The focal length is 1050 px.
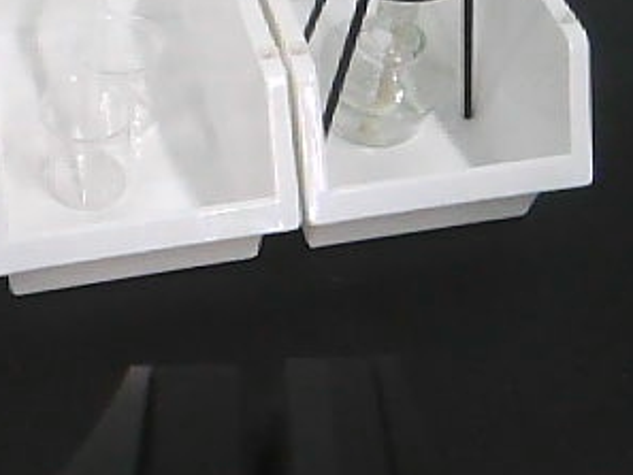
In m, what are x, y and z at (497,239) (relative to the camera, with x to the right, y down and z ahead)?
(0.100, 0.001, 0.587)

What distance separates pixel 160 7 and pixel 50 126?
0.104 meters

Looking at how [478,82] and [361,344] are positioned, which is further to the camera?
[478,82]

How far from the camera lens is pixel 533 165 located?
535 millimetres

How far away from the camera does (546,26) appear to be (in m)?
0.544

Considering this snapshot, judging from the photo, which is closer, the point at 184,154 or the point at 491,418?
the point at 491,418

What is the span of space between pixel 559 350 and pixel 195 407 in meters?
0.469

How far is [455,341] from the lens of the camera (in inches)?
21.38

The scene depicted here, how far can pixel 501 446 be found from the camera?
20.11 inches

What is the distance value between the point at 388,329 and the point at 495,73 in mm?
160

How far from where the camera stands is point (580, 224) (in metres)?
0.601

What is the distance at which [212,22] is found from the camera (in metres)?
0.559

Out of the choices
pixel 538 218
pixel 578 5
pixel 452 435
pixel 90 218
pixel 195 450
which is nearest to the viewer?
pixel 195 450

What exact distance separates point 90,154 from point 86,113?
3.1cm

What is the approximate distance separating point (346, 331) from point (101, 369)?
4.89 inches

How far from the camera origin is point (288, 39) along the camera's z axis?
50.4cm

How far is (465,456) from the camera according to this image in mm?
504

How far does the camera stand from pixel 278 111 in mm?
492

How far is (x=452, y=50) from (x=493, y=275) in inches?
5.16

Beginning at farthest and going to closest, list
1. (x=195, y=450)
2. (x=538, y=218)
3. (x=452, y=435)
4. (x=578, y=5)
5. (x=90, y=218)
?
(x=578, y=5) > (x=538, y=218) > (x=90, y=218) > (x=452, y=435) > (x=195, y=450)

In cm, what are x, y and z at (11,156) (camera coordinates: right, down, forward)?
(-16.8, -4.5, 57.1)

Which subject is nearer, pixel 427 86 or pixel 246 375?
pixel 246 375

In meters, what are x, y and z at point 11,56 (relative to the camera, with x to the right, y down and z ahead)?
(-0.181, -0.108, 0.611)
